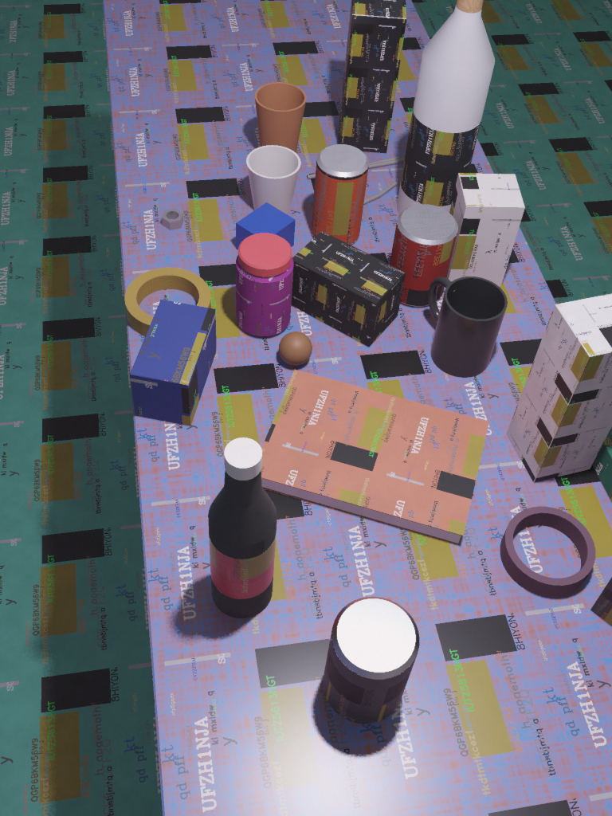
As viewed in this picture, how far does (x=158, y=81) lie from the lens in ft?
4.776

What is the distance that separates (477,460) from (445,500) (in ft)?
0.214

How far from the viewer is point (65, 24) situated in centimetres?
315.1

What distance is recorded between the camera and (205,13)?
1.593m

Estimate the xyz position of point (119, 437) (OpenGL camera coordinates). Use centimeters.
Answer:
(-42.0, -6.7, -207.4)

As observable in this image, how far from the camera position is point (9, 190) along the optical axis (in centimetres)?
258.9

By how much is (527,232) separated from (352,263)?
1.636 meters

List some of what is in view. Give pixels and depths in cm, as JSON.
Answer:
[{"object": "mug", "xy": [463, 335], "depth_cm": 104.9}, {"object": "box", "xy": [567, 392], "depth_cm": 90.2}]

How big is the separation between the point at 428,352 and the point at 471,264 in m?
0.138

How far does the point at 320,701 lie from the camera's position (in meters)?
0.845

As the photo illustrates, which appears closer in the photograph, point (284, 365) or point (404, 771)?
point (404, 771)

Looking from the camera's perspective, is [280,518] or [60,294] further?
[60,294]

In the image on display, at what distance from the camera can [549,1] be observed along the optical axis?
344.5cm

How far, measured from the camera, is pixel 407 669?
76.1cm

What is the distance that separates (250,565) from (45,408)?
1.419 metres

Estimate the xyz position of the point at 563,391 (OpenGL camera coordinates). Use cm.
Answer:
(25.4, 1.6, -90.9)

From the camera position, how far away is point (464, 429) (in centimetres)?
102.7

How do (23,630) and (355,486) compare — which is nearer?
(355,486)
